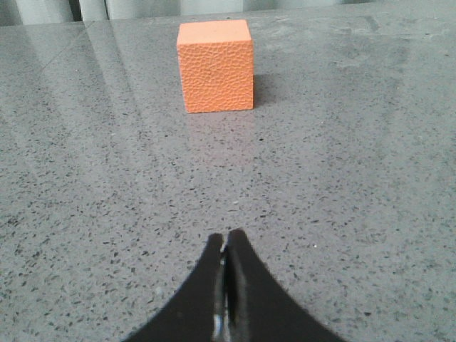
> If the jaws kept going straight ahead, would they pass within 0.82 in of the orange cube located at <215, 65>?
Nope.
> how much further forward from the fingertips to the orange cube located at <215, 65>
19.4 cm.
